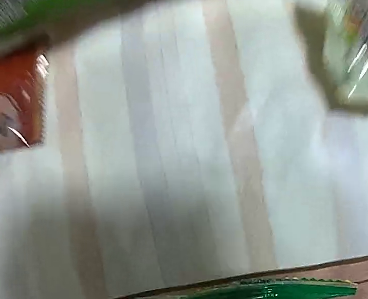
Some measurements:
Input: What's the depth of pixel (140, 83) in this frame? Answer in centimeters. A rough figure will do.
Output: 16
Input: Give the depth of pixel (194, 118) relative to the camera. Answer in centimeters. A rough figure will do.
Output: 15
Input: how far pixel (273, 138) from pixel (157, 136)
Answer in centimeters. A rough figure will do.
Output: 5
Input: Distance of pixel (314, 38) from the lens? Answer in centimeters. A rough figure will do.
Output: 16
